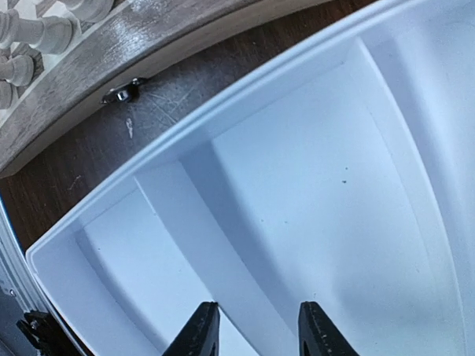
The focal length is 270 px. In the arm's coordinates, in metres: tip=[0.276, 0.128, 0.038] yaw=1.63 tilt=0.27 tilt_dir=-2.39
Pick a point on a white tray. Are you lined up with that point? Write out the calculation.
White tray: at (334, 181)
Spot straight below the gripper: (269, 278)
Error right in the image ≈ 0.026 m
Error up in the image ≈ 0.048 m
Image right, in the arm's axes = (cos(yaw), sin(yaw)) = (cos(1.63), sin(1.63)) = (-0.059, 0.998)
Image up, in the arm's axes = (-sin(yaw), cos(yaw)) = (-0.998, -0.059)
Move = error right * image right + error up * image up = 0.026 * (-0.059, 0.998) + 0.048 * (-0.998, -0.059) = (-0.049, 0.023) m
New position = tip + move = (0.276, 0.128) + (-0.049, 0.023) = (0.227, 0.151) m
Distance to move = sqrt((-0.049)^2 + 0.023^2) = 0.054 m
Lined up (within 0.02 m)? 0.054 >= 0.02, so no
